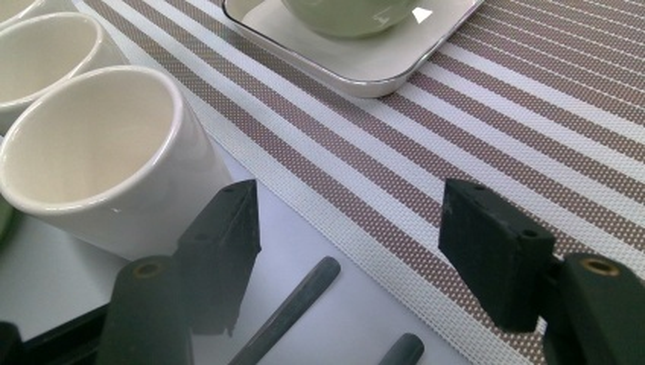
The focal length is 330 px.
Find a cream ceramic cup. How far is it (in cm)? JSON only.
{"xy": [114, 172], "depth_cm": 14.4}
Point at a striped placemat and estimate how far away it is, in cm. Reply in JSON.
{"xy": [516, 116], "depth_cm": 17.9}
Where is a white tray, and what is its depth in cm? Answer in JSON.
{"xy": [364, 66], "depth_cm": 20.5}
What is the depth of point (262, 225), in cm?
16.1
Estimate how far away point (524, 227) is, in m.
0.072
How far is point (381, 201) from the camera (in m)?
0.161
